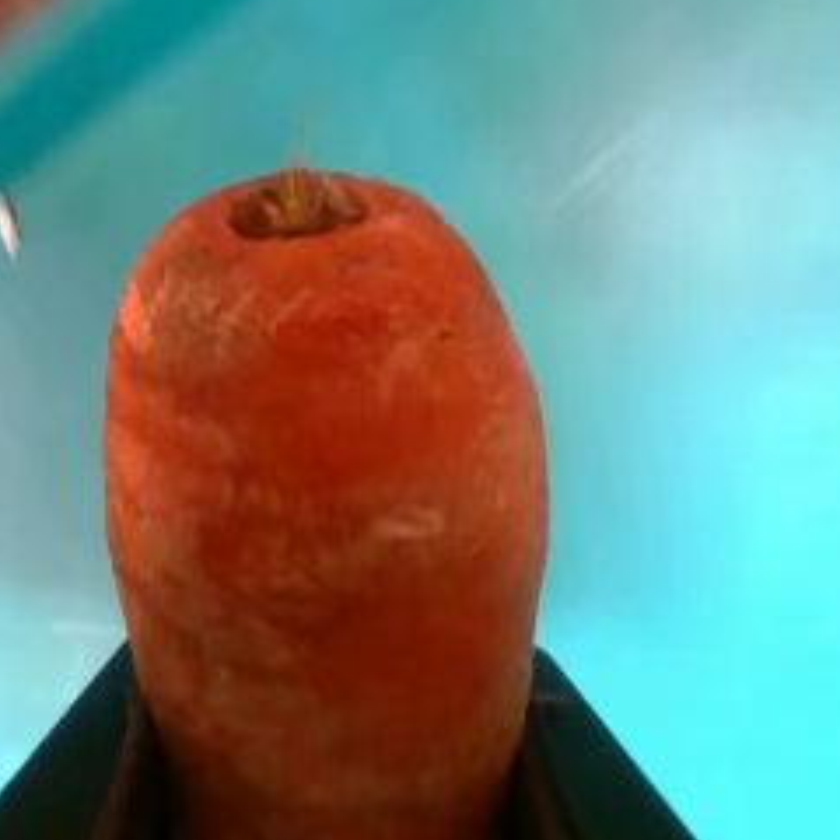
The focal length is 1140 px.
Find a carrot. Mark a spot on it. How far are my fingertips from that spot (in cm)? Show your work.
Where the fingertips would meet: pixel (323, 699), depth ≈ 9.5 cm
Carrot: pixel (327, 509), depth ≈ 6.8 cm
Ahead = object depth - fingertip depth = 6.8 - 9.5 = -2.7 cm
Right of the fingertips ≈ 0.1 cm
Down from the fingertips ≈ -2.1 cm
Total distance = sqrt(ahead^2 + right^2 + down^2) = sqrt((-2.7)^2 + 0.1^2 + (-2.1)^2) = 3.4 cm
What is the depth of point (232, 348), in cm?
7.0
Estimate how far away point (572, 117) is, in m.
0.163
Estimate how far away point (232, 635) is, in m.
0.071
